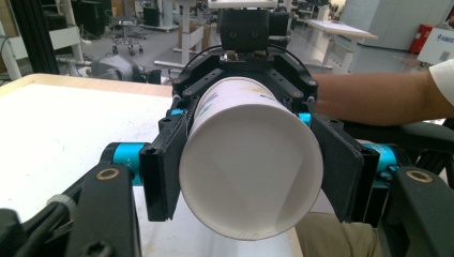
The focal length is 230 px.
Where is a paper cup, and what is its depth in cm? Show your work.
Location: (251, 163)
Endpoints: (196, 215), (293, 113)
Size in the image = √((293 - 196)² + (215 - 113)²) = 141 px
Actual size ≈ 5.0 cm
Depth = focal length · actual size / size in the image = 230 · 5.0 / 141 = 8.2 cm
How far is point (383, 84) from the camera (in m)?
0.321
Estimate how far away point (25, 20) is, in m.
1.023
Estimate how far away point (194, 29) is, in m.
2.971
